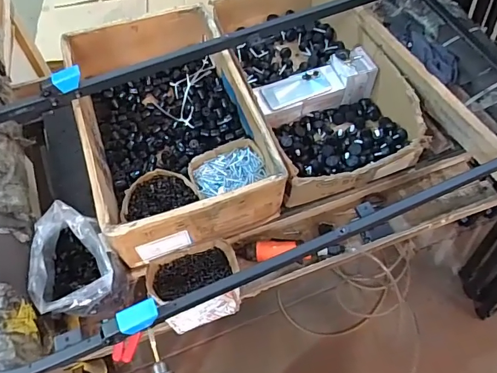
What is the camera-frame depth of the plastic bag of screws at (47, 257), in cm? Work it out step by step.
Edges: (58, 200), (58, 313)
True size parallel to the image plane ≈ 20.9 cm
Size in pixels = 313 − 200 = 113 px
Focal length ≈ 430 px
Distance from the camera = focal length × true size ÷ size in pixels = 430 × 20.9 ÷ 113 = 79.5 cm
